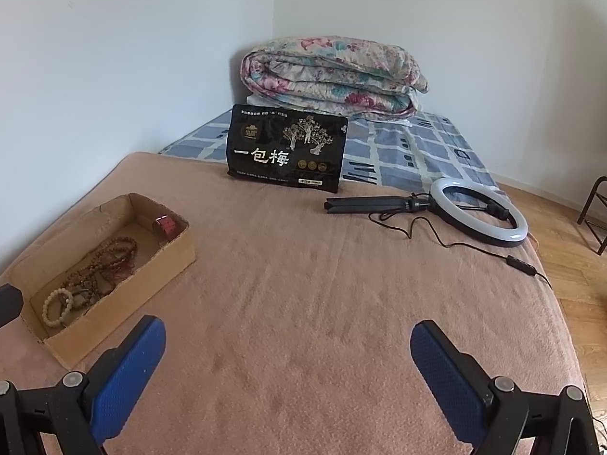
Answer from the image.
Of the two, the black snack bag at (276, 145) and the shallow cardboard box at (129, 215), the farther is the black snack bag.
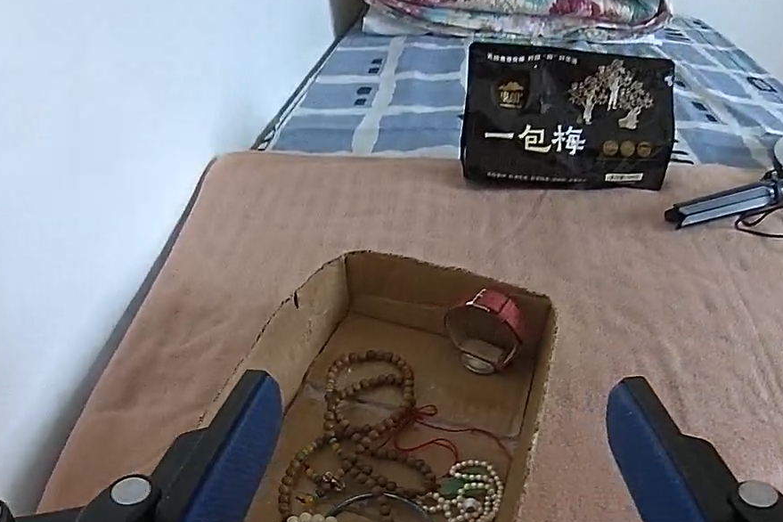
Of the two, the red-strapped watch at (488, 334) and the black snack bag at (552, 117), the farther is the black snack bag.
